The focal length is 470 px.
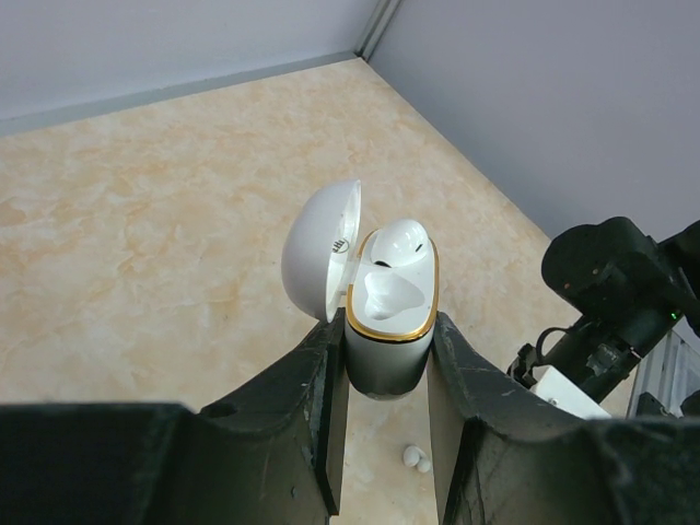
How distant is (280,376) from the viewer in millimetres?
92

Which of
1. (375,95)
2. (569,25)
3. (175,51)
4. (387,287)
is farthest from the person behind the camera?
(375,95)

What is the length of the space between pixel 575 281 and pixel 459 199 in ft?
1.45

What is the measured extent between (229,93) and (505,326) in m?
0.48

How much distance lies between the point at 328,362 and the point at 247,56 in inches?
27.29

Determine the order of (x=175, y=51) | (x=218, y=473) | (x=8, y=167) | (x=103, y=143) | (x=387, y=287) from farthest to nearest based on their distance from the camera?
(x=175, y=51), (x=103, y=143), (x=8, y=167), (x=387, y=287), (x=218, y=473)

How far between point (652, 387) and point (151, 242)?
0.72 metres

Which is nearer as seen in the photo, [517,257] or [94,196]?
[94,196]

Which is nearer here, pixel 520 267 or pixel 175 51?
pixel 175 51

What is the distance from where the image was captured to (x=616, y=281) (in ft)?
1.03

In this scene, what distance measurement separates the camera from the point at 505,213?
2.587 ft

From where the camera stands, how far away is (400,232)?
0.13 m

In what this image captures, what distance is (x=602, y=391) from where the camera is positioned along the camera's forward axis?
1.182 ft

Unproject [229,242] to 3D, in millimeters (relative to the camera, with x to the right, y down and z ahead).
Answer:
(-125, -21, 505)

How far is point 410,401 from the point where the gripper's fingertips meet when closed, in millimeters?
366

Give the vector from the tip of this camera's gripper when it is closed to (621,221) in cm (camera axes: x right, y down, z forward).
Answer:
(18.0, -4.8, 16.9)

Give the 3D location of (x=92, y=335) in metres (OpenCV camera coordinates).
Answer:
(-0.206, 0.059, 0.394)

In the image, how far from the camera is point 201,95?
618 mm

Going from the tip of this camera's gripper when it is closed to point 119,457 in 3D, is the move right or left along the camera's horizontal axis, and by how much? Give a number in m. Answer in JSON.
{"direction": "left", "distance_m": 0.027}

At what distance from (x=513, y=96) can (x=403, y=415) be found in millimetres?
597

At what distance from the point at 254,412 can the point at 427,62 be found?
902 millimetres

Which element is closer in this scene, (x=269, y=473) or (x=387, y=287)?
(x=269, y=473)

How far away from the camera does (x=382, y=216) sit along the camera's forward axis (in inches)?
25.20

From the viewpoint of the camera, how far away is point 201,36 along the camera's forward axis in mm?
601

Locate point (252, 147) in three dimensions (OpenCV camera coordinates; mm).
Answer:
(-122, -145, 604)

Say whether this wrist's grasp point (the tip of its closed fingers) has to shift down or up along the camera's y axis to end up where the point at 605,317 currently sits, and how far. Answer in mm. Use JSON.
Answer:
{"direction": "down", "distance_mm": 23}

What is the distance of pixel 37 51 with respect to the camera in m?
0.46
